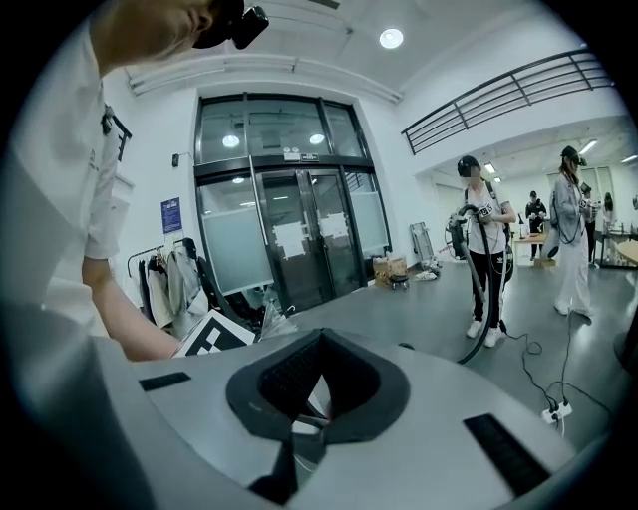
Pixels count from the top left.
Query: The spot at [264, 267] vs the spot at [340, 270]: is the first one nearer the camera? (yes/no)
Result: yes
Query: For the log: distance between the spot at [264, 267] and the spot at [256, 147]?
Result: 208 cm
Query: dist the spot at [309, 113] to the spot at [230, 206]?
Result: 267 cm
